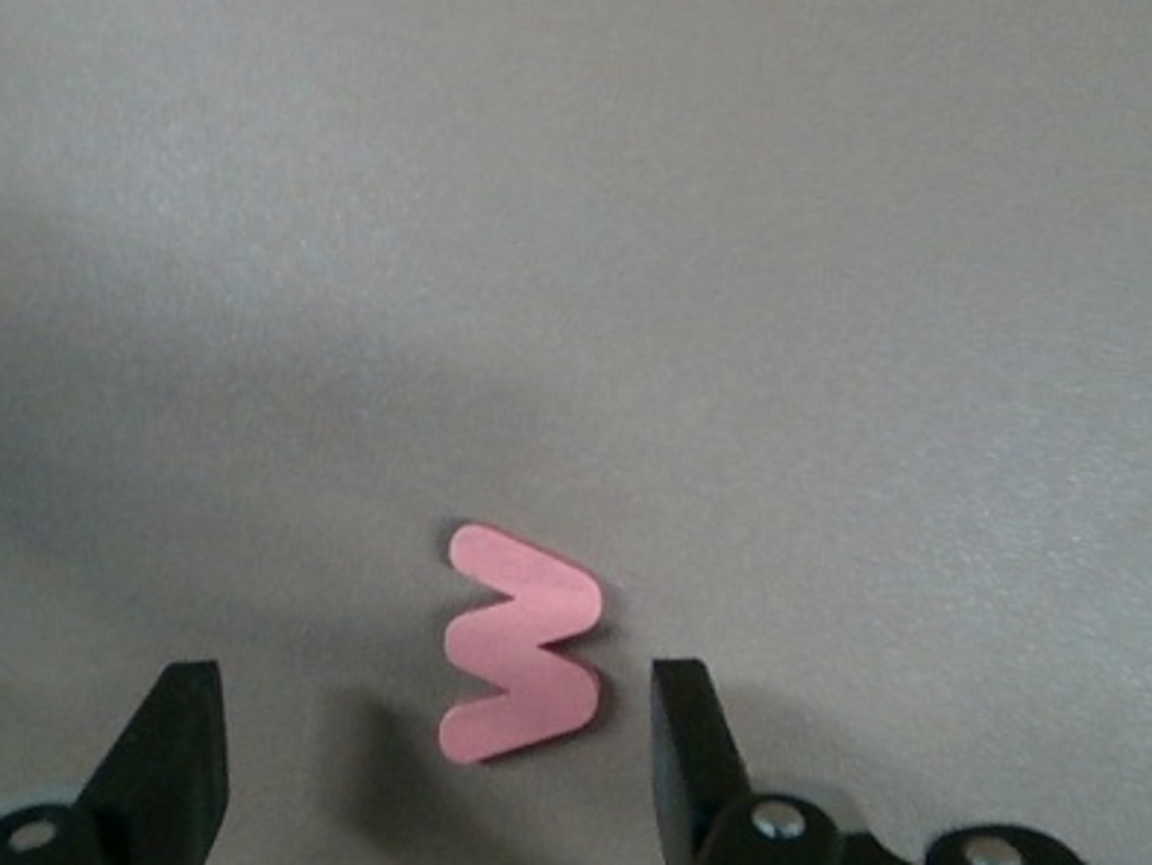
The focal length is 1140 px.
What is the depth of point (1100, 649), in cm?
17.2
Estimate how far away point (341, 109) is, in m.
0.20
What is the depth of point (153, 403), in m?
0.20
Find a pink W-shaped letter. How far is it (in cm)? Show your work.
Pixel: (552, 696)
Edges: (518, 749), (528, 547)
Apparent size = sqrt((528 - 518)**2 + (749 - 547)**2) = 202 px
True size ~ 3.1 cm
Depth = focal length * true size / apparent size = 1140 * 3.1 / 202 = 17.5 cm
